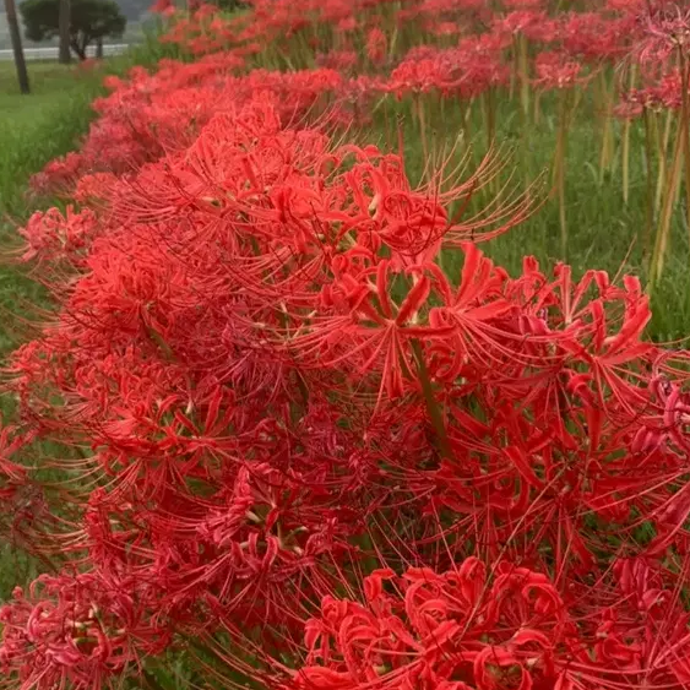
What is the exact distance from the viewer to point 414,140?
12.7ft

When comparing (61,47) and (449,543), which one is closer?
(449,543)

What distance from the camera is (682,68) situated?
4.92 feet

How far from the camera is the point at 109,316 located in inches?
50.4

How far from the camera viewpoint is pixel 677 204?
277cm

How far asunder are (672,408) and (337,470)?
485 mm

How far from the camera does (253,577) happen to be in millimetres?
1031

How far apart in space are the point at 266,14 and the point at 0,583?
4.51 meters

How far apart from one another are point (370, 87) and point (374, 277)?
8.70 ft

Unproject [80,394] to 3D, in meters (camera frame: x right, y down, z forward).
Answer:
(-0.39, 0.07, 1.39)

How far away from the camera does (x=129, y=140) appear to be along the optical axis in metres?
3.39

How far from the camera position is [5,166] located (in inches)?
257

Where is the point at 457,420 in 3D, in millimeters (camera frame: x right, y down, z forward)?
(125, 84, 1037)

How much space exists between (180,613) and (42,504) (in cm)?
55

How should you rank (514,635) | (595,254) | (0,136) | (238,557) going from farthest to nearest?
1. (0,136)
2. (595,254)
3. (238,557)
4. (514,635)

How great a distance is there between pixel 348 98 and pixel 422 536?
2.18 metres

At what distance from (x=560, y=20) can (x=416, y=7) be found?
2.43 metres

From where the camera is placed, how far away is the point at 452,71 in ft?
9.47

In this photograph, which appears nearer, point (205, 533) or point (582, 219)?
point (205, 533)

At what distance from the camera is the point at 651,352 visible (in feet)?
2.90

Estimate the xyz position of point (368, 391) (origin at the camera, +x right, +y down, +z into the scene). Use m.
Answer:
(0.03, 0.06, 1.18)

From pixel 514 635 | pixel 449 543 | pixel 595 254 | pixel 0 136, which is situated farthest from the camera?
pixel 0 136

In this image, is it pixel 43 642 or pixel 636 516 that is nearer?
pixel 43 642
